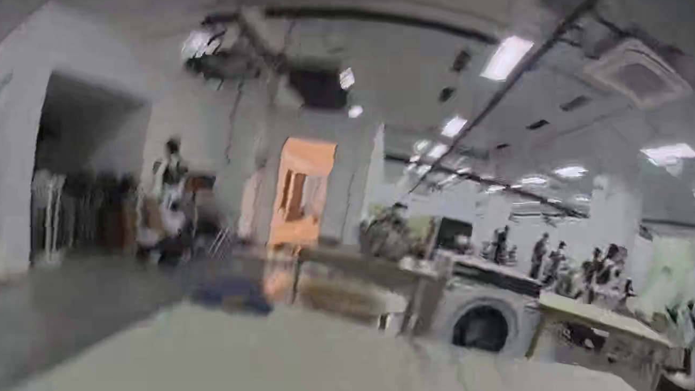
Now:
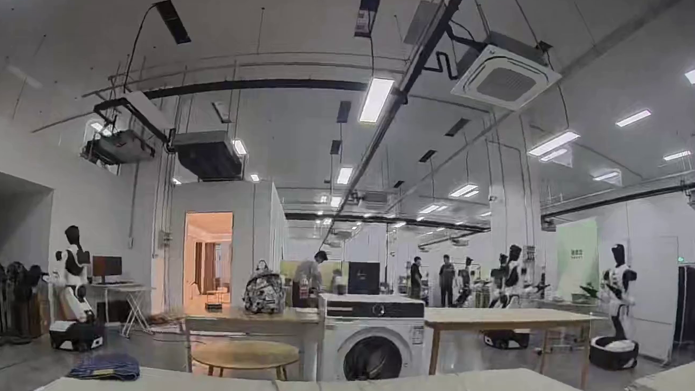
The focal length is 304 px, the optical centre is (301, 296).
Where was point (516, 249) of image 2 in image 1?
[614, 248]
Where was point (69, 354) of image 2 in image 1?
[154, 267]
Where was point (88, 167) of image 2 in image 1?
[190, 80]
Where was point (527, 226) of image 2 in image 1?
[625, 227]
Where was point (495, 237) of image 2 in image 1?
[592, 228]
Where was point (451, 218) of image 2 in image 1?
[547, 194]
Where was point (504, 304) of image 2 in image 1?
[590, 300]
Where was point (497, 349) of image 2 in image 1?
[574, 344]
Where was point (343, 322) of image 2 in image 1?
[463, 286]
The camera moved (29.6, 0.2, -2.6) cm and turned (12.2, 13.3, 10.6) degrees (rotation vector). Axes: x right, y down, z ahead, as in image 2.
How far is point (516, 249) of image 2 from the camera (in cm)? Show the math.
Match in image 1: (614, 248)
Lens distortion: too large to triangulate
Depth by eye ≈ 388.0 cm
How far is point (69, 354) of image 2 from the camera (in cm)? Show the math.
Match in image 1: (154, 267)
Lens distortion: too large to triangulate
Depth by eye ≈ 293.6 cm
